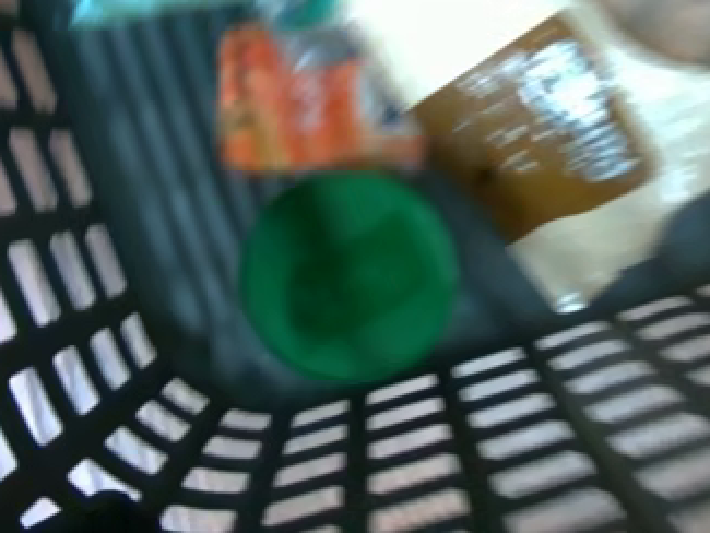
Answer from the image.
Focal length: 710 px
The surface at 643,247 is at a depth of 10.7in.
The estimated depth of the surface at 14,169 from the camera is 9.7in.
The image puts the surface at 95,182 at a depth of 11.5in.
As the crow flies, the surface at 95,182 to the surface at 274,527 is 6.0in.
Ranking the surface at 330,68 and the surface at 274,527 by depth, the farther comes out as the surface at 330,68.
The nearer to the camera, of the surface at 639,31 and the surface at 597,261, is the surface at 639,31.
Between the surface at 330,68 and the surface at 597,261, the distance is 5.1in.
